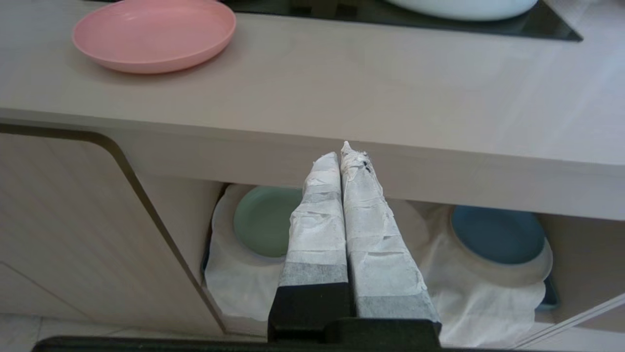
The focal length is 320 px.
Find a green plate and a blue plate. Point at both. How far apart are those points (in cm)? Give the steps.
Green plate: at (260, 223), depth ≈ 72.9 cm
Blue plate: at (496, 234), depth ≈ 73.7 cm
Difference in the image plane ≈ 55.3 cm
Depth difference = 73.7 - 72.9 = 0.8 cm
Distance = sqrt(difference in the image plane^2 + depth difference^2) = sqrt(55.3^2 + 0.8^2) = 55.3 cm
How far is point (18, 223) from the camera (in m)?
0.497
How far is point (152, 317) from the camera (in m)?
0.836
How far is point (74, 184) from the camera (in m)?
0.399
